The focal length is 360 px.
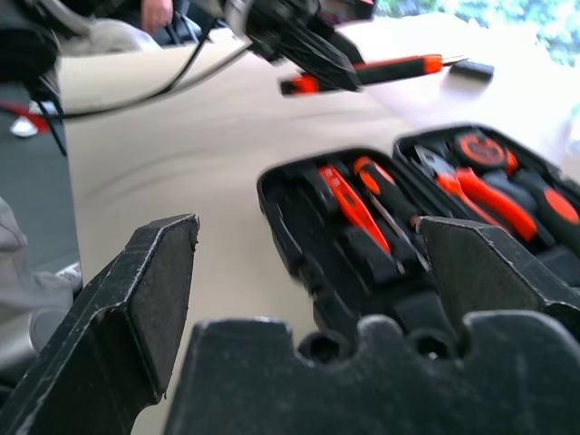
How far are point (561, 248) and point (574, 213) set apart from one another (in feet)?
0.148

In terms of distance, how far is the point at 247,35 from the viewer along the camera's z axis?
272 mm

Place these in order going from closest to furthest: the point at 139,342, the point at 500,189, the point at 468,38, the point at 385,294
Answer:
the point at 139,342
the point at 385,294
the point at 500,189
the point at 468,38

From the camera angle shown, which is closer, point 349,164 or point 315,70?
point 315,70

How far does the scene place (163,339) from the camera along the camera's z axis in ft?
0.227

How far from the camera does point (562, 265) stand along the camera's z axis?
267 mm

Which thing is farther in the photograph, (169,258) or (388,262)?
(388,262)

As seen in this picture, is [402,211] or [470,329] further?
[402,211]

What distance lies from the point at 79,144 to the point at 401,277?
0.346 metres

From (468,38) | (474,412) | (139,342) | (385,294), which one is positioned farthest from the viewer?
(468,38)

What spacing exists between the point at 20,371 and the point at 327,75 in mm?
380

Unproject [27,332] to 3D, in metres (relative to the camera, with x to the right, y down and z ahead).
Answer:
(-0.252, 0.113, 0.345)

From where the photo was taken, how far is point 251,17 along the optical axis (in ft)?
0.845

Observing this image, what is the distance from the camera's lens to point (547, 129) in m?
0.415

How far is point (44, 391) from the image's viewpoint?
0.162 feet

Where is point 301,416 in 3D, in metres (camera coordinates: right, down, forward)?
(0.002, 0.023, 0.040)

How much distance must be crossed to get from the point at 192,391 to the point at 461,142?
0.400 metres

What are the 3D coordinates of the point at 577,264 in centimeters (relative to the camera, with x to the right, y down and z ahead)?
(22.3, 3.7, 27.0)

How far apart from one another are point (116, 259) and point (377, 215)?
264 millimetres

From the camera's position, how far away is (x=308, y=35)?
0.257m

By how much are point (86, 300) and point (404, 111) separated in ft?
1.461

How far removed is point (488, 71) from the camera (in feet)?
1.663

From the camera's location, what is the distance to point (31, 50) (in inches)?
10.22
